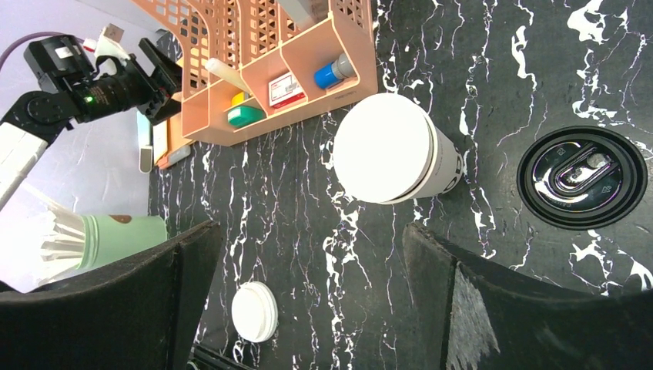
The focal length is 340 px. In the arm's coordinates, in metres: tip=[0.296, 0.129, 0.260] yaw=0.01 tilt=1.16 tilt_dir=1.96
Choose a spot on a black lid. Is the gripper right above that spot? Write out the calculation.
Black lid: at (581, 169)
Spot straight below the gripper: (477, 231)
Gap right in the image ~ 0.091 m
Gap up in the image ~ 0.049 m
Image right, in the arm's axes = (cos(yaw), sin(yaw)) = (cos(0.01), sin(0.01)) = (1.000, 0.010)
Image up, in the arm's axes = (-sin(yaw), cos(yaw)) = (-0.010, 1.000)
Move = gap right * image right + gap up * image up = 0.091 * (1.000, 0.010) + 0.049 * (-0.010, 1.000) = (0.091, 0.050) m
Target = tip + move = (0.296, 0.129) + (0.091, 0.050) = (0.387, 0.179) m
Distance to move = sqrt(0.091**2 + 0.050**2) = 0.104 m
Lined up (within 0.02 m)? 0.104 >= 0.02, so no
